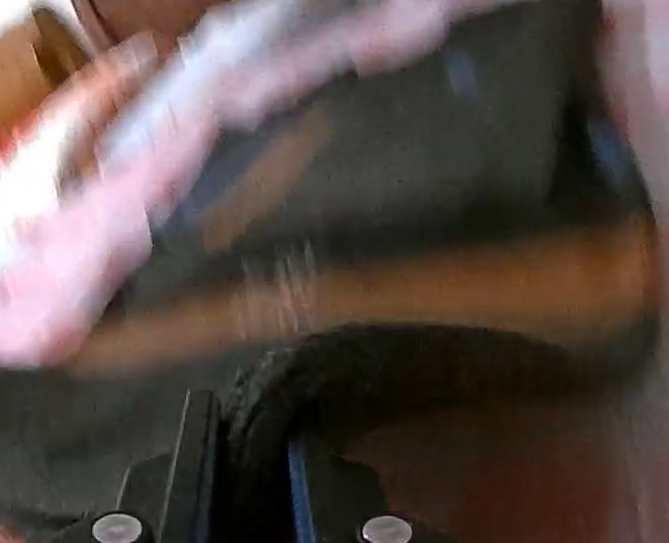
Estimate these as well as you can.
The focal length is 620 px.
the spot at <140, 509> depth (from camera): 9 centimeters
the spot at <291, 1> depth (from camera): 129 centimeters
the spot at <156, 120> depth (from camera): 118 centimeters
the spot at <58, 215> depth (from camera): 86 centimeters
